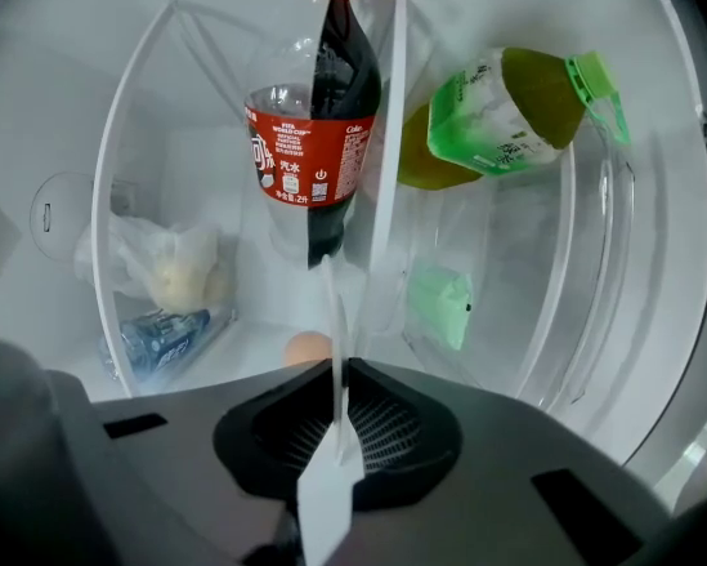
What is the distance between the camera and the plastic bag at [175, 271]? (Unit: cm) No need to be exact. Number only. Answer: 19
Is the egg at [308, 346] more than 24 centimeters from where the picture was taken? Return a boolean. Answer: false
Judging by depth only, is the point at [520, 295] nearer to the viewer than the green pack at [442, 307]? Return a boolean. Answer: false
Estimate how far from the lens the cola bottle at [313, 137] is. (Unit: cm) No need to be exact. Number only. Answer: 11
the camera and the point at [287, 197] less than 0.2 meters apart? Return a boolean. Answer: true
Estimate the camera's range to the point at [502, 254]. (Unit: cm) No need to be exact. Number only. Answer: 35
